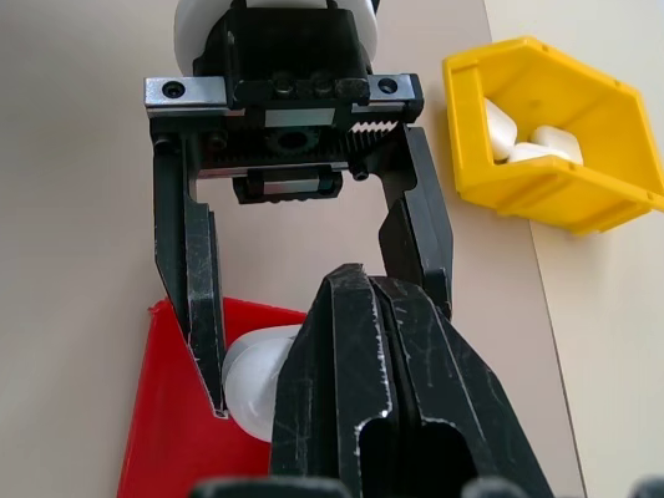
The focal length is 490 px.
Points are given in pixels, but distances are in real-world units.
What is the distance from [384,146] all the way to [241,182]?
5.1 centimetres

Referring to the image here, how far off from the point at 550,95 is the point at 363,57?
317mm

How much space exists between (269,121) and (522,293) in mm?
289

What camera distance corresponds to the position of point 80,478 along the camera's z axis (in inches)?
7.98

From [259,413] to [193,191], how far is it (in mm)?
69

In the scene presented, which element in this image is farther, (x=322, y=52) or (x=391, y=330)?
(x=322, y=52)

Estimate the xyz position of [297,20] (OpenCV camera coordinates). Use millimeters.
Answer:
(-9, -63, 136)

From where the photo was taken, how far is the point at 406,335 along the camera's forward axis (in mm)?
69

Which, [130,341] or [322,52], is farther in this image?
[130,341]

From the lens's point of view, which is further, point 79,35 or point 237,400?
point 79,35

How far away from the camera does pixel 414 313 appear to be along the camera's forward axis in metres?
0.073

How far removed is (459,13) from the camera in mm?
461

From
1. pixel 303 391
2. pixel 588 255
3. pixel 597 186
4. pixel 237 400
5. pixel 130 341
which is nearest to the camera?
pixel 303 391

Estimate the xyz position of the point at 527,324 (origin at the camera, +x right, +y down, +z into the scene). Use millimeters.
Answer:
(143, 55, 358)

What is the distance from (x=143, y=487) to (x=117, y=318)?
0.077 meters

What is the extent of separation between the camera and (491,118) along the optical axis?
385 mm

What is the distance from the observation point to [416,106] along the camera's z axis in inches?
5.82

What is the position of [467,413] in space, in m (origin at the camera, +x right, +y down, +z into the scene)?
(0.017, 0.020, 0.060)

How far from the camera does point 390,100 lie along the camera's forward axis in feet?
0.469

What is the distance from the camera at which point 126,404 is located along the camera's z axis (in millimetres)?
220

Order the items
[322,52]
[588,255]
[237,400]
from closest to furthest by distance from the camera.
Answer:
[237,400] < [322,52] < [588,255]

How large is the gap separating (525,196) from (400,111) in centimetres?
22.4

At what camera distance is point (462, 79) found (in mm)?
366
